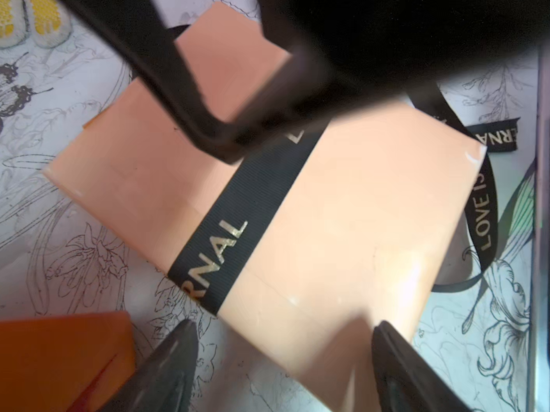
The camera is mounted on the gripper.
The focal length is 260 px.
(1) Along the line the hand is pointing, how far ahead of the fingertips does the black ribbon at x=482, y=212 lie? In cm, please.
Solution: Around 9.5 centimetres forward.
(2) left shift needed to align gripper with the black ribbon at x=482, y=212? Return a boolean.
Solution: false
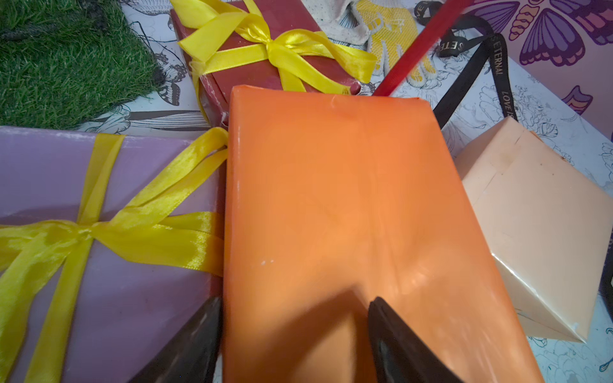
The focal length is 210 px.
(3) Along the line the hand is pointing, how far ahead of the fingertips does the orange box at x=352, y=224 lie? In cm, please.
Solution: Around 2.3 centimetres forward.
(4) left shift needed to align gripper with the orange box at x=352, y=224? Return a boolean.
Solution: false
